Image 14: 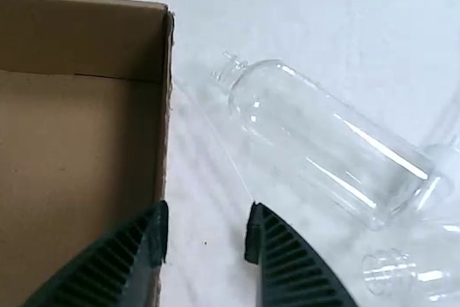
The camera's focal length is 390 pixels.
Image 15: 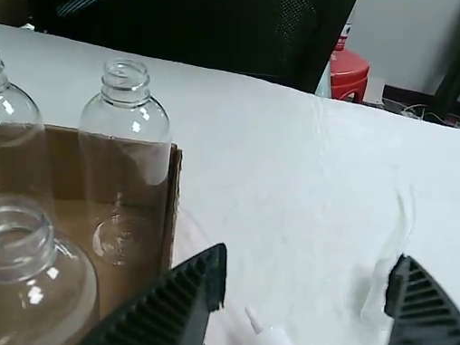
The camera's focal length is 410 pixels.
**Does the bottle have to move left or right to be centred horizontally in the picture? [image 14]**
Left

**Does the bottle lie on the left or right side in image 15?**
Left

